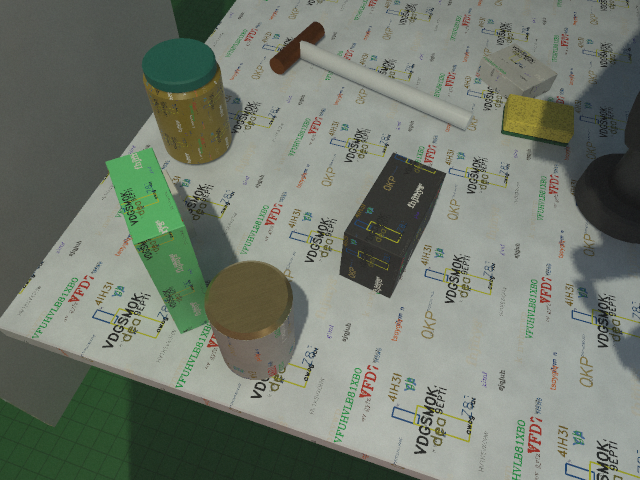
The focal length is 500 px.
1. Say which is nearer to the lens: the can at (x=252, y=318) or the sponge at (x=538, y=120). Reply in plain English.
Looks like the can.
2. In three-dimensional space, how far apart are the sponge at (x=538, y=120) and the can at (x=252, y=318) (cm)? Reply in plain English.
Looks like 48.7 cm.
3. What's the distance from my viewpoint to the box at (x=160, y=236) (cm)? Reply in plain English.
37.4 cm, roughly.
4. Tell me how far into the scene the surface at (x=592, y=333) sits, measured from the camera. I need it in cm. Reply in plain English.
It's about 52.1 cm away.
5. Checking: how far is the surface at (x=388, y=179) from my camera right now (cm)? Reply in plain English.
I'd say 52.0 cm.
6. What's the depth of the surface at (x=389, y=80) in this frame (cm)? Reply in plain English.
It's roughly 69.9 cm from the lens.
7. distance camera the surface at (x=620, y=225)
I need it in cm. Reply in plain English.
56.7 cm or so.
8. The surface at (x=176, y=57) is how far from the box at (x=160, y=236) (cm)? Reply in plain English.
Roughly 27.1 cm in a straight line.
